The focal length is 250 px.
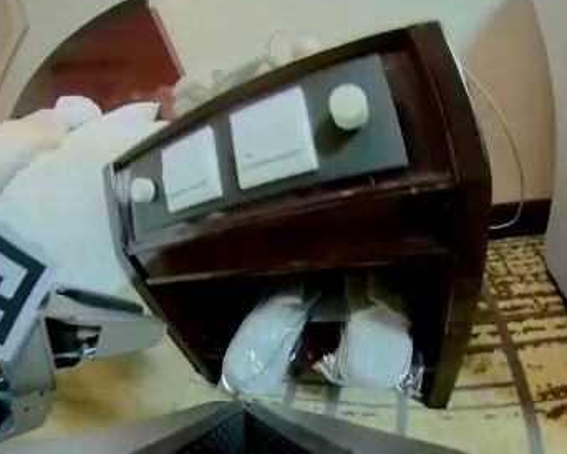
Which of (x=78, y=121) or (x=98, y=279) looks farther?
(x=78, y=121)

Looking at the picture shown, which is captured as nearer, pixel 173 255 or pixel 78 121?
pixel 173 255

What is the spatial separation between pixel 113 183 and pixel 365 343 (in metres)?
0.468

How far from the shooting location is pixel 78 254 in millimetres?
331

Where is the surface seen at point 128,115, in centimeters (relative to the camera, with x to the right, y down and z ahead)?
(-46.2, -36.8, 67.4)

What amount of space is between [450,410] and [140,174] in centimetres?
63.6

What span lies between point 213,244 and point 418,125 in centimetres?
26.3

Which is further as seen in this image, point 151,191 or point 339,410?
point 339,410

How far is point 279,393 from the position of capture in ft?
1.437

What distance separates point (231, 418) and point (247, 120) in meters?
0.279

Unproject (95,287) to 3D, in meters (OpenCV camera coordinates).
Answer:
(-0.322, 0.094, 0.347)

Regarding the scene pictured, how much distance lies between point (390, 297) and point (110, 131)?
710mm

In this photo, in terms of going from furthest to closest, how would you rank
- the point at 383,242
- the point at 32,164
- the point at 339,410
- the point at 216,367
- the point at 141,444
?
1. the point at 216,367
2. the point at 339,410
3. the point at 32,164
4. the point at 383,242
5. the point at 141,444

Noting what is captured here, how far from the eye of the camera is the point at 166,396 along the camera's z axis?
1.404ft

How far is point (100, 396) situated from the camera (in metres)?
0.292

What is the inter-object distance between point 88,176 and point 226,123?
0.967 ft

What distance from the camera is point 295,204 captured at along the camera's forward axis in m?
0.262

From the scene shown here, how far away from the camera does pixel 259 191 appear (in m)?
0.279

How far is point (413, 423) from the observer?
31.9cm

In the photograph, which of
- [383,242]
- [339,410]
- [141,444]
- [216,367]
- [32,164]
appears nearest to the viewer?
[141,444]

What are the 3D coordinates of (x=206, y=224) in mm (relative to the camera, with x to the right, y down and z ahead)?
(-96, -5, 305)

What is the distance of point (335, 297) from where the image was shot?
19.31 inches

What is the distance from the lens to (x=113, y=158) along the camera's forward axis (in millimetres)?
440
